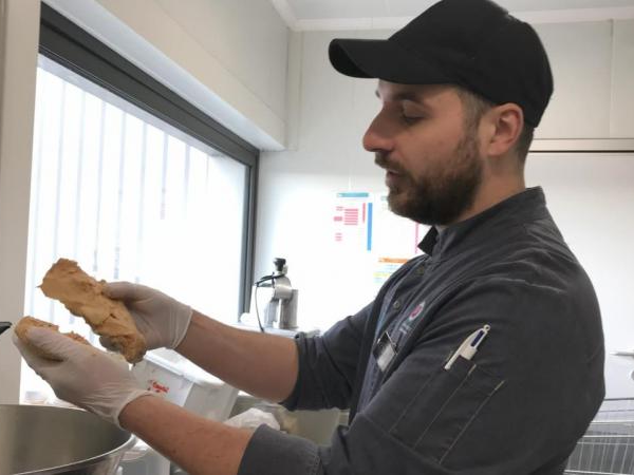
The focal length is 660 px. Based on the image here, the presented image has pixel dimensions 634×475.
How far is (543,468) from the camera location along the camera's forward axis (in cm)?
95

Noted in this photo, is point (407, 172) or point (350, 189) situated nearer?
point (407, 172)

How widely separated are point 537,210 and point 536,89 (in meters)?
0.20

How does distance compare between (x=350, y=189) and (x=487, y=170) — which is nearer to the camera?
(x=487, y=170)

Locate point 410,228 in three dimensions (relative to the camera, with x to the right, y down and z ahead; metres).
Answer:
(0.48, -0.05, 3.39)

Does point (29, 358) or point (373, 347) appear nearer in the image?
point (29, 358)

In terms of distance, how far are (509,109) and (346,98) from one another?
2.41 meters

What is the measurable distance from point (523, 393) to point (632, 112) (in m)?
2.73

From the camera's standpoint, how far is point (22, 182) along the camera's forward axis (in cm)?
137

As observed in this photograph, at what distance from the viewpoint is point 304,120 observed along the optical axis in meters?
3.49

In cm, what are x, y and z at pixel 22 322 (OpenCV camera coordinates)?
(-46, 13, 103)

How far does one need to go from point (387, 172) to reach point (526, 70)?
280 millimetres

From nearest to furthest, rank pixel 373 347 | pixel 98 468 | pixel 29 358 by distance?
pixel 98 468, pixel 29 358, pixel 373 347

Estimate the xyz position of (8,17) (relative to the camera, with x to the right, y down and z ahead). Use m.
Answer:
(-0.61, -0.44, 1.30)

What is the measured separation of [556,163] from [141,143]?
6.54 feet

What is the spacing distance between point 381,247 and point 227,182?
0.86 meters

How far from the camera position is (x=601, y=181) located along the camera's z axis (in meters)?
3.23

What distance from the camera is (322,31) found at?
3454 mm

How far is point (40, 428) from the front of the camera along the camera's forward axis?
1.03 m

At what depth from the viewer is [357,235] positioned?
3.41 meters

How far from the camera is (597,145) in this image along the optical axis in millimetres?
3195

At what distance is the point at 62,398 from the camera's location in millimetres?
1009

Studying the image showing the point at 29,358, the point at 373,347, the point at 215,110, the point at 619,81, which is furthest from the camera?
the point at 619,81
